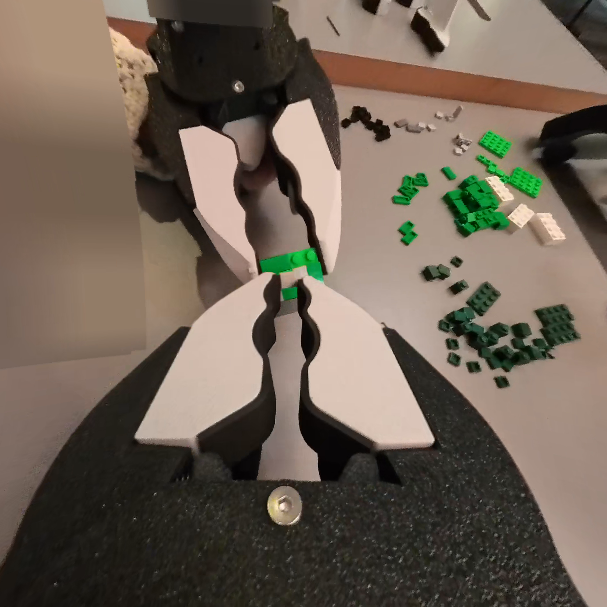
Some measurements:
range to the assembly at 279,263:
15.7 cm.
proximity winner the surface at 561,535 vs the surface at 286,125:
The surface at 286,125.
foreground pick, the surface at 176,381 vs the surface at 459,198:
The surface at 176,381.
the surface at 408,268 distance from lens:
25.6 cm.
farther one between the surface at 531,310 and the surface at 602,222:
The surface at 602,222.
